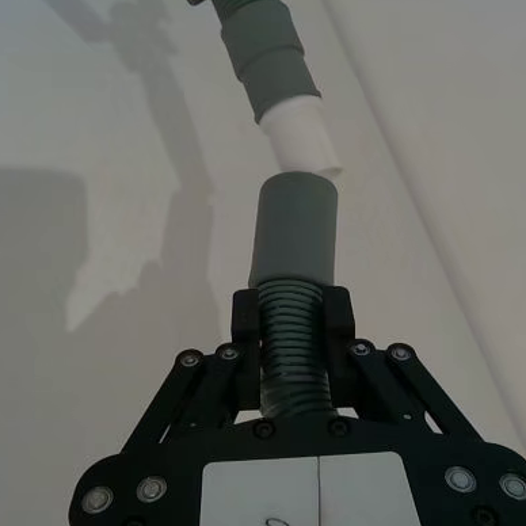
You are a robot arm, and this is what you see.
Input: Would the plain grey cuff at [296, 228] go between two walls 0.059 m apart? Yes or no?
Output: yes
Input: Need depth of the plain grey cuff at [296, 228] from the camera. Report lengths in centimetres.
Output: Approximately 18 cm.
